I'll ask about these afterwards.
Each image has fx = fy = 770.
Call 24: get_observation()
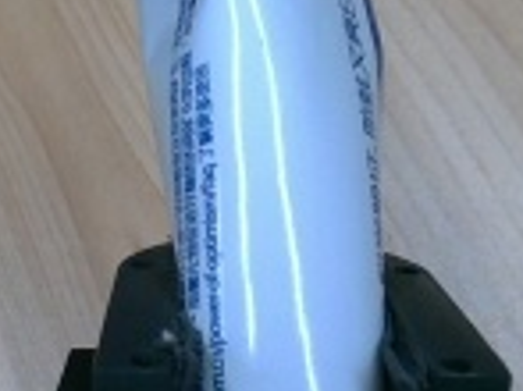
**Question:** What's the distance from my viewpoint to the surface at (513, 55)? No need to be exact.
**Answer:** 8 inches

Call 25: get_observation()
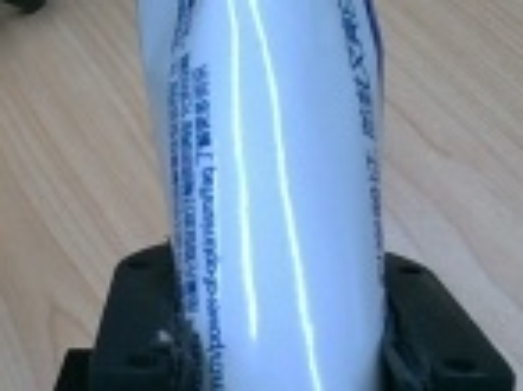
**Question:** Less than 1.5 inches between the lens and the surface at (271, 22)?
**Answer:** No

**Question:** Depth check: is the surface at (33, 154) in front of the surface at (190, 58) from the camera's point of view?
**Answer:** No

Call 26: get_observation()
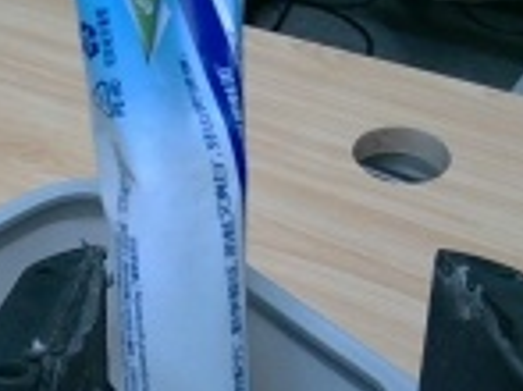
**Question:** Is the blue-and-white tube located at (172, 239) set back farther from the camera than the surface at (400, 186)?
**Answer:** No

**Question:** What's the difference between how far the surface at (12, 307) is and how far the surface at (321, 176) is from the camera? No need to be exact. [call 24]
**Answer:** 4 inches

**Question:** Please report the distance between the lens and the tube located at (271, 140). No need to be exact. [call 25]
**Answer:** 3 inches

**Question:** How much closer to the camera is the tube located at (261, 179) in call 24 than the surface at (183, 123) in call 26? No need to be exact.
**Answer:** 2 inches

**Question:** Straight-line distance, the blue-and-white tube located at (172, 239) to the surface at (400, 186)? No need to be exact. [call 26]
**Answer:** 10 inches

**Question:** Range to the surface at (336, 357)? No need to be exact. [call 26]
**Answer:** 7 inches

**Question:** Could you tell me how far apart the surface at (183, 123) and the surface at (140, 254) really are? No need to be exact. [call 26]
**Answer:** 1 inch

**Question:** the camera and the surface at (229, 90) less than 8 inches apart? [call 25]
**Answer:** Yes

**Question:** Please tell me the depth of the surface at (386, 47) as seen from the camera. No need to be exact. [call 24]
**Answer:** 9 inches

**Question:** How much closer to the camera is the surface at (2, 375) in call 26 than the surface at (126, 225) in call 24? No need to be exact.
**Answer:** 5 inches

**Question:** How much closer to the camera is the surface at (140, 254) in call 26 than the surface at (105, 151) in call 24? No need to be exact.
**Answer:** 2 inches

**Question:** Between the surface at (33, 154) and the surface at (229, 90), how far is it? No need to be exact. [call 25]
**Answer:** 7 inches

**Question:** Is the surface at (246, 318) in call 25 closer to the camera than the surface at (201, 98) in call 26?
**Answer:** Yes

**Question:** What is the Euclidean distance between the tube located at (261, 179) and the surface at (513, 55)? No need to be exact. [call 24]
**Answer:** 6 inches

